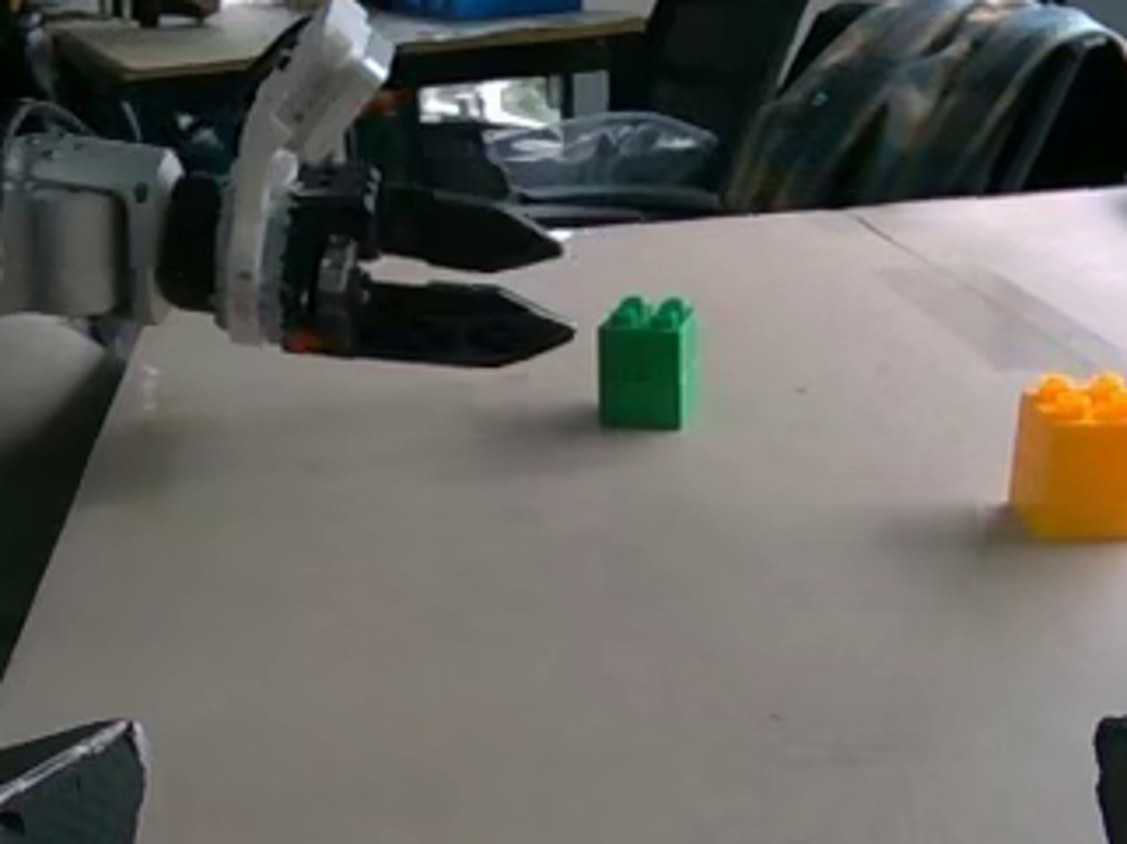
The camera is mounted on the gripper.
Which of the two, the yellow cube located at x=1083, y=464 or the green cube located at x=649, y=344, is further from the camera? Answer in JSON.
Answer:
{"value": "green cube"}
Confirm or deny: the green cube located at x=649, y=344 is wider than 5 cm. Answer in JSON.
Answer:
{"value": false}
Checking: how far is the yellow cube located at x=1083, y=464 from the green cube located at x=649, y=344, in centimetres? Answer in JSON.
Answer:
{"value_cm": 15.5}
